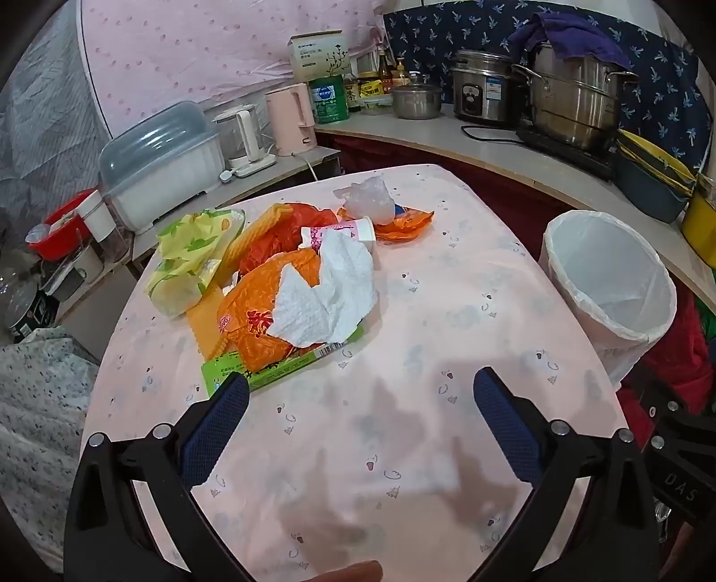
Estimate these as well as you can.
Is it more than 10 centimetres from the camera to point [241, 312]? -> yep
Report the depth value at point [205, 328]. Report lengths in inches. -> 11.3 inches
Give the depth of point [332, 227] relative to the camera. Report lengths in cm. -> 31.3 centimetres
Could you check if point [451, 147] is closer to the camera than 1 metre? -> yep
